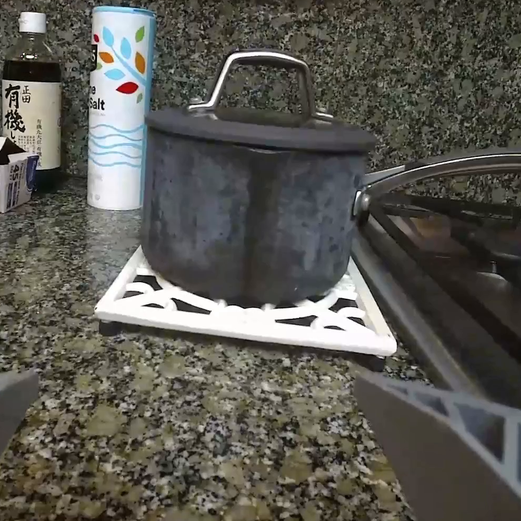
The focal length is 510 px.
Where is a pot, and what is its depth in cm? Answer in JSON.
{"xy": [247, 191], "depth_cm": 28.6}
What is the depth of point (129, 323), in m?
0.29
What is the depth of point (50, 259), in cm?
40.8
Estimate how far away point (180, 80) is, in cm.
65.6
